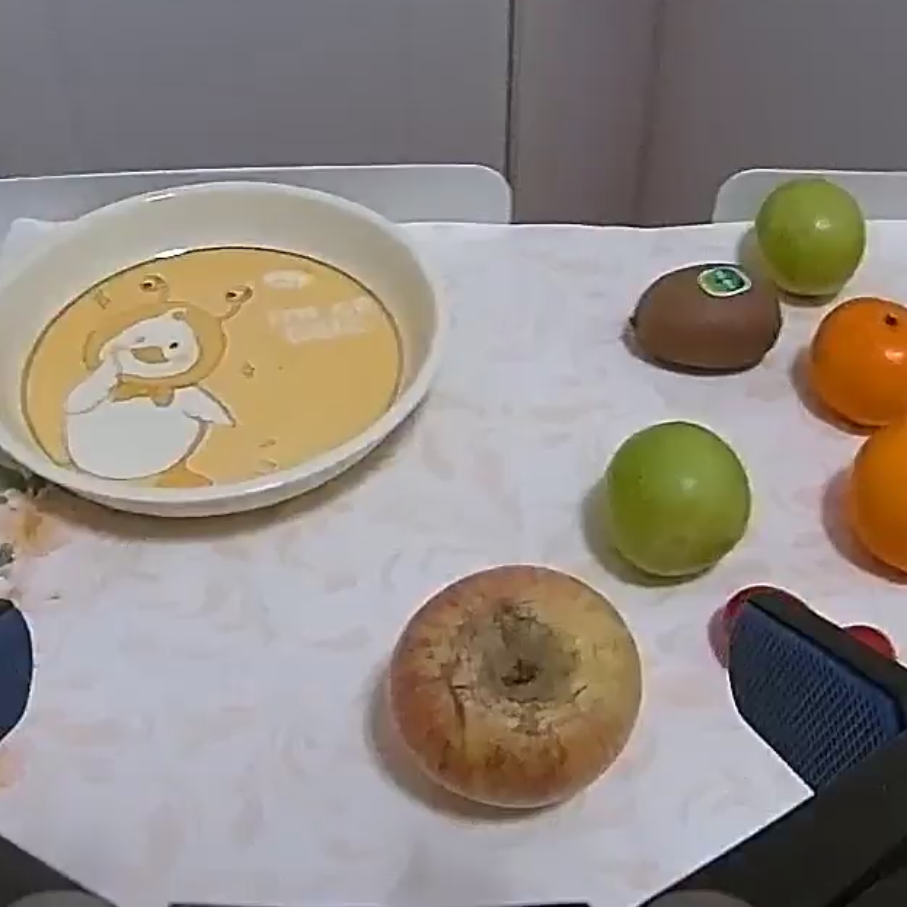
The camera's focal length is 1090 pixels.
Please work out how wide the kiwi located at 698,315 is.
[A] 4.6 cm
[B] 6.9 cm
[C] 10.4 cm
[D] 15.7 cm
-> [A] 4.6 cm
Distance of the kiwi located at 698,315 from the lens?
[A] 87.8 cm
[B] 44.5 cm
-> [B] 44.5 cm
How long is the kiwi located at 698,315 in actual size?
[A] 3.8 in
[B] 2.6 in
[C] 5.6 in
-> [B] 2.6 in
